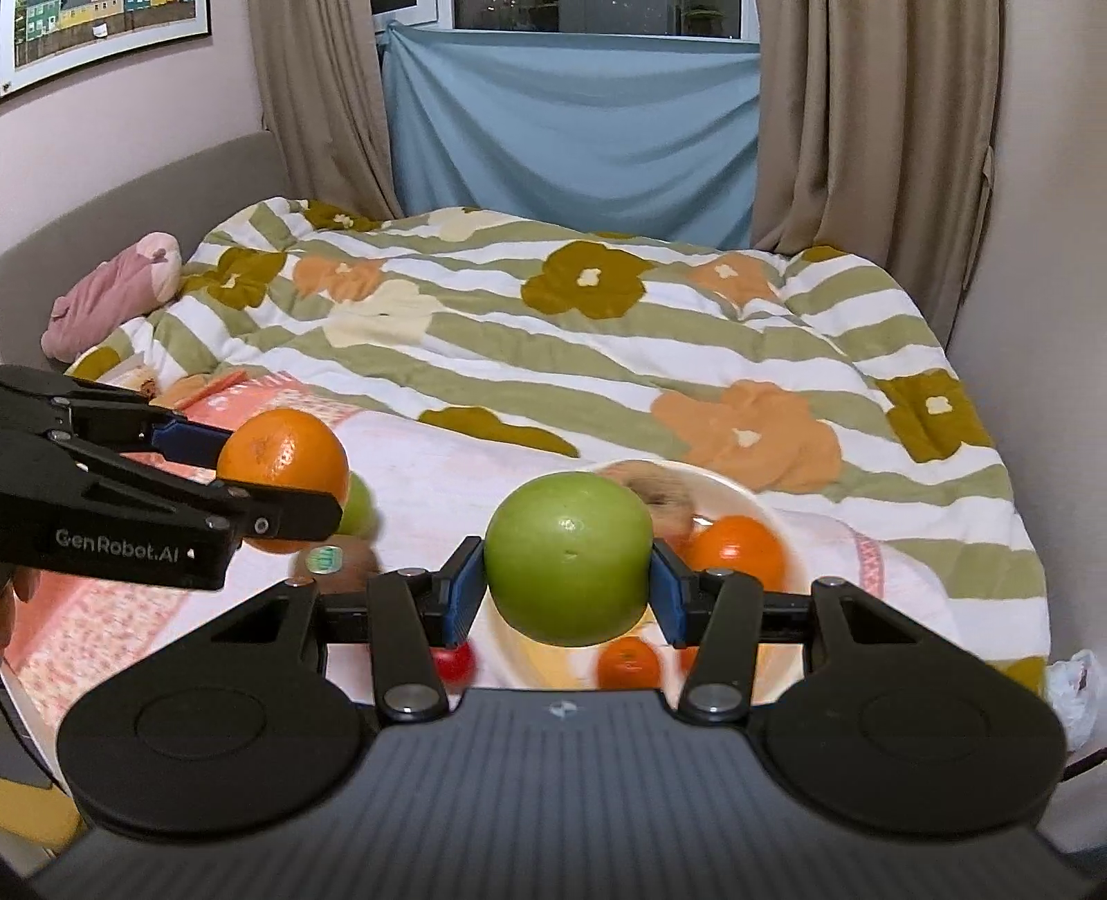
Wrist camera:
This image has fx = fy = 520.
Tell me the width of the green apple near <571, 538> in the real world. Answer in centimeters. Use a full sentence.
Side to side, the width of the green apple near <571, 538> is about 4.2 cm.

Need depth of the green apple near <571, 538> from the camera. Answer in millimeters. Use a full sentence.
The green apple near <571, 538> has a depth from the camera of 121 mm.

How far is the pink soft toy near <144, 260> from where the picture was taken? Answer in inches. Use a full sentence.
The z-distance from the camera to the pink soft toy near <144, 260> is 32.1 in.

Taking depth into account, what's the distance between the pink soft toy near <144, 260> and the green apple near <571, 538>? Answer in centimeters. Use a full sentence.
The distance separating the pink soft toy near <144, 260> and the green apple near <571, 538> is roughly 122.1 cm.

